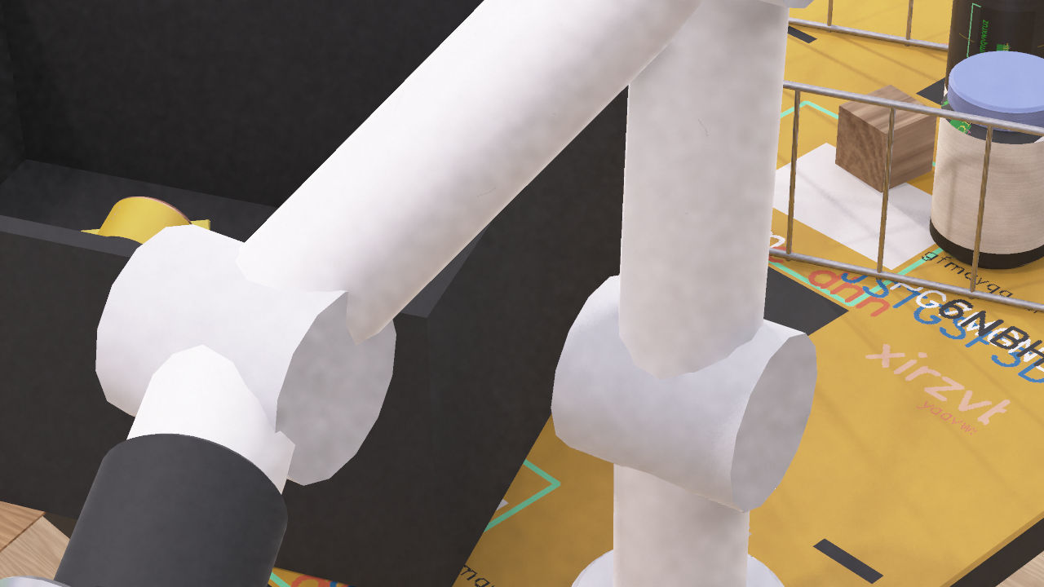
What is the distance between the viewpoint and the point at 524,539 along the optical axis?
1197 mm

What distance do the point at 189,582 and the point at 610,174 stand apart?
0.52m

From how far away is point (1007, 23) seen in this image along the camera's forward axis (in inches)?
57.27

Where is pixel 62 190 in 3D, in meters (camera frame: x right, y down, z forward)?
(-0.276, -0.062, 1.457)

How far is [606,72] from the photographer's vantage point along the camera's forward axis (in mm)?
900

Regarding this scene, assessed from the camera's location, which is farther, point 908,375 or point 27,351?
point 908,375

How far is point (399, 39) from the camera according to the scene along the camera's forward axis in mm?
1339

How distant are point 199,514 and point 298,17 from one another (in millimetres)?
558

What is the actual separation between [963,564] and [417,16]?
1.378 feet

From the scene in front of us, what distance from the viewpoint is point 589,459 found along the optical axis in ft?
4.09

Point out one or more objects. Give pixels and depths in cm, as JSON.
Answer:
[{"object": "block", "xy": [871, 140], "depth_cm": 143.8}]

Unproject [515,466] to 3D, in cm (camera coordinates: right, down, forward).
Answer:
(-0.4, 8.8, 123.0)

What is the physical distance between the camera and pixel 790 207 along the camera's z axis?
4.494 ft

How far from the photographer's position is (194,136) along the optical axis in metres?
1.43

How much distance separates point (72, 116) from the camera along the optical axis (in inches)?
57.25

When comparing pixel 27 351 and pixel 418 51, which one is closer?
pixel 27 351

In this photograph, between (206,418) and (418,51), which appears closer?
(206,418)

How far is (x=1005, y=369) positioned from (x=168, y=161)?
1.663 feet
